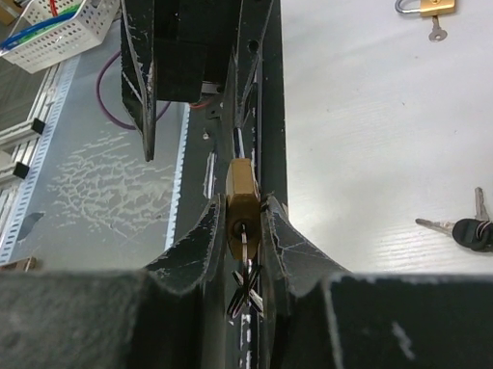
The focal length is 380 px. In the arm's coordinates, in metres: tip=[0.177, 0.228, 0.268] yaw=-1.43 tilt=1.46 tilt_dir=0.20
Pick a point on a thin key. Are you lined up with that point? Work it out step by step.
Thin key: at (438, 34)
Where the gripper would land if lowered straight down: (246, 202)
Gap right in the picture ≈ 0.134 m
Gap up in the picture ≈ 0.307 m
Picture right, in the arm's axes = (cos(yaw), sin(yaw)) = (cos(-1.43), sin(-1.43)) = (0.140, -0.990)
Picture up, in the arm's axes = (-sin(yaw), cos(yaw)) = (0.990, 0.140)
Move = gap right · picture right + gap up · picture up = 0.134 · (0.140, -0.990) + 0.307 · (0.990, 0.140) = (0.323, -0.090) m
Target = tip + move = (0.177, 0.228) + (0.323, -0.090) = (0.500, 0.138) m
Length of the move = √(0.323² + (-0.090)²) = 0.335 m
Lined up (within 0.02 m)? 0.335 ≥ 0.02, so no
